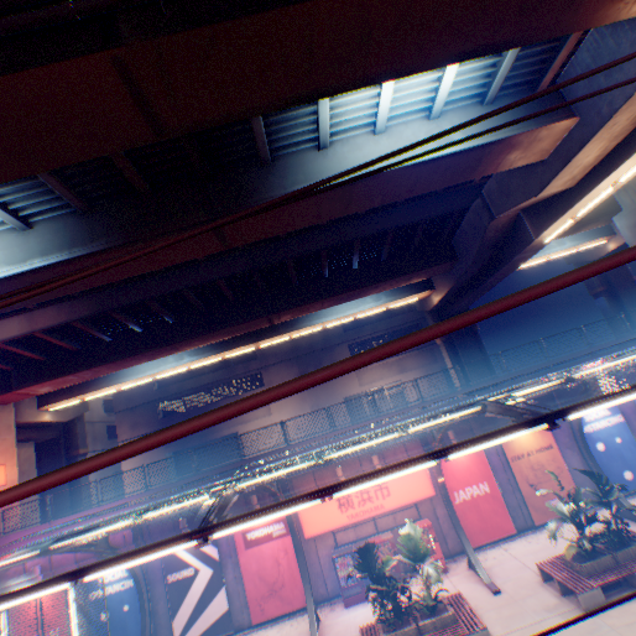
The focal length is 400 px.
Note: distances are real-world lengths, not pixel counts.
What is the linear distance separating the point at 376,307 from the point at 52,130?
75.3ft

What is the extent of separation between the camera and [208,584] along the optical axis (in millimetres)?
19500

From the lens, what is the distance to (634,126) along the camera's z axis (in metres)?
11.4

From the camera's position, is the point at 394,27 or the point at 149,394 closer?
the point at 394,27

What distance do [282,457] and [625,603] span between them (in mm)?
11423

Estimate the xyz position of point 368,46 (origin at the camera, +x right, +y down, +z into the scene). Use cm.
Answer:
(93, -507, 702)

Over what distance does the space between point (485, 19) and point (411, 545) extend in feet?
51.8

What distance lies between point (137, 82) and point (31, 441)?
1213 inches

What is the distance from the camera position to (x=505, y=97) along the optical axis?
1179 cm

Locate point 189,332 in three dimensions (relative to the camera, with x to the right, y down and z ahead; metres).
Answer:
(-7.00, 0.69, 21.77)

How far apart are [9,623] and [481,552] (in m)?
19.7

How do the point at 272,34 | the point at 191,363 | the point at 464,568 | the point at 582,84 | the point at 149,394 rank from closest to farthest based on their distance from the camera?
the point at 272,34, the point at 582,84, the point at 464,568, the point at 191,363, the point at 149,394

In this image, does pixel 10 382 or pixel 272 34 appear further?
pixel 10 382

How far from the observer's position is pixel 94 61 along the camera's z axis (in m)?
5.86

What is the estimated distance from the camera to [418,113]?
1166 centimetres

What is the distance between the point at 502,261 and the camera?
20.8m

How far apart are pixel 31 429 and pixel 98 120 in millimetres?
27805

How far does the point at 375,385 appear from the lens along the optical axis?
1654 inches

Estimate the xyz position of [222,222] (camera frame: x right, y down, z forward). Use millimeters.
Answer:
(-571, -580, 2325)

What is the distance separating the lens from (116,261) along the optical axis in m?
2.28

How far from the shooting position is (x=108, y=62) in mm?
5931

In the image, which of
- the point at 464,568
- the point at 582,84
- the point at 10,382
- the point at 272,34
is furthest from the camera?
the point at 10,382

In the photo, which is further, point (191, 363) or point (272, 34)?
point (191, 363)
